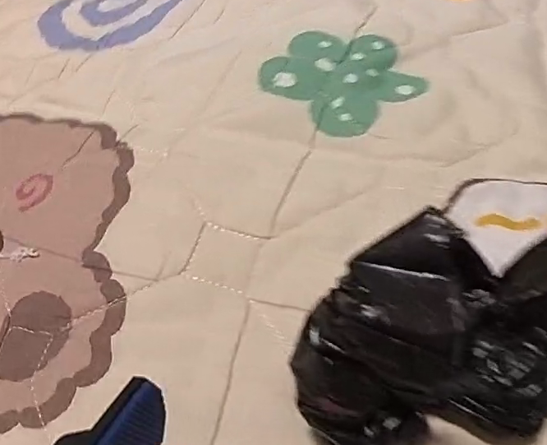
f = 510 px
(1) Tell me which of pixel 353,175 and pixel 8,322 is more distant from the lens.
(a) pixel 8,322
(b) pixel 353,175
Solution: b
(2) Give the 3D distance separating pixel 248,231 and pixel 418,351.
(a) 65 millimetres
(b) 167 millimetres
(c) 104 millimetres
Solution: c
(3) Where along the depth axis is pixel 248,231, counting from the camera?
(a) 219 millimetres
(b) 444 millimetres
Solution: a
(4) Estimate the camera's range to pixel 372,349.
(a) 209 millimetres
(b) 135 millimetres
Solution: b
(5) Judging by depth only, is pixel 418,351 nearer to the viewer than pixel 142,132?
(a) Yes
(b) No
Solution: a
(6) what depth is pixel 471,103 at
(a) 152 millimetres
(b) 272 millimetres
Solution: b
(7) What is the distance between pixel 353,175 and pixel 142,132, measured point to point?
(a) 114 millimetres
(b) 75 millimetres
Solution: a
